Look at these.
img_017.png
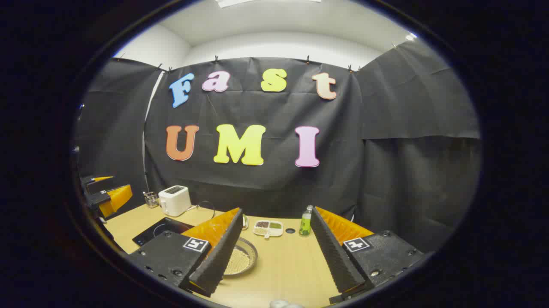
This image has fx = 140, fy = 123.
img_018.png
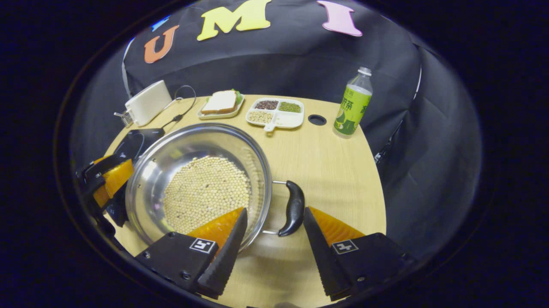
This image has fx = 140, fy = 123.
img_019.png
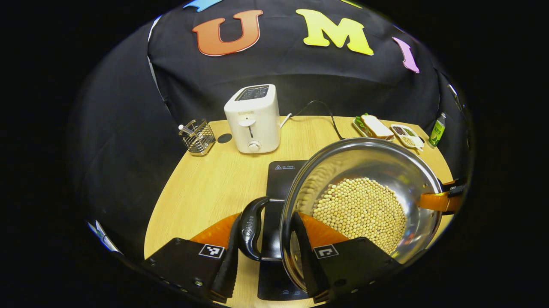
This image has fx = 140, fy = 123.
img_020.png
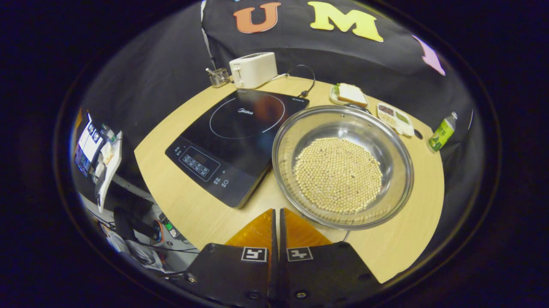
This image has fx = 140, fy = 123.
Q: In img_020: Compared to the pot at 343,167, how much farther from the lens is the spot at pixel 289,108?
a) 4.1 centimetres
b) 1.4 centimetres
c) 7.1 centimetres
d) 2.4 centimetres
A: c
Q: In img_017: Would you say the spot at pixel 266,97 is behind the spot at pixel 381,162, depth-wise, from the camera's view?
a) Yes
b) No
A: a
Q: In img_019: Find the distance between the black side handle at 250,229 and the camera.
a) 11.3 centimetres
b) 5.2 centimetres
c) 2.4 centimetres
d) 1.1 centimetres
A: a
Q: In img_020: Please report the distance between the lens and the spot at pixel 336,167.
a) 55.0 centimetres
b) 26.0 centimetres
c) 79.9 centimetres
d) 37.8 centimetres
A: b
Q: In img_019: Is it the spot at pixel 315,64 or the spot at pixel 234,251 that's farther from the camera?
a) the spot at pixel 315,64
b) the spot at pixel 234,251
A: a
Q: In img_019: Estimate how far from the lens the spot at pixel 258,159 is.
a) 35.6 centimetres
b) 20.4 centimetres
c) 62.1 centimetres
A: a
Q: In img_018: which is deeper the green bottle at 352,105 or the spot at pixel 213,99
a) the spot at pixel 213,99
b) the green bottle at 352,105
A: a
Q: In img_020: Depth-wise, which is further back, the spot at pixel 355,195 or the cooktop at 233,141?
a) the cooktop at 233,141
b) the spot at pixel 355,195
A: a
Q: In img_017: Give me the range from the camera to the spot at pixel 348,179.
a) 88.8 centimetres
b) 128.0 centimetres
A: a
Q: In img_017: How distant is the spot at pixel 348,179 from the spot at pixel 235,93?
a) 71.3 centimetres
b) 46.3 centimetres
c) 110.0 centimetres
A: c
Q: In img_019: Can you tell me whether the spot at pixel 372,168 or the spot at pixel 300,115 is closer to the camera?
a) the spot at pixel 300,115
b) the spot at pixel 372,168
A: b
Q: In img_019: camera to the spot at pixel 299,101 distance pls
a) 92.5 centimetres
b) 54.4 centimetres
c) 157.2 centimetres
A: b
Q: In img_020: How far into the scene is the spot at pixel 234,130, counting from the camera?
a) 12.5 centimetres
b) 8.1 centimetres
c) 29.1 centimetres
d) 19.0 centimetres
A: c
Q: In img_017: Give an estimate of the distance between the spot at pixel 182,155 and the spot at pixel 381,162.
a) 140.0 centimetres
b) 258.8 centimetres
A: a
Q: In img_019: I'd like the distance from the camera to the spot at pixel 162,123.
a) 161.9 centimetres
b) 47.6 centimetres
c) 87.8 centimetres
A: b
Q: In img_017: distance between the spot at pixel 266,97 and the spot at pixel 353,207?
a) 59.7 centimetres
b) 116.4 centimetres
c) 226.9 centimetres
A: b
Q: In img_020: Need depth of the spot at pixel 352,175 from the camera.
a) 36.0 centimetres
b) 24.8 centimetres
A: b
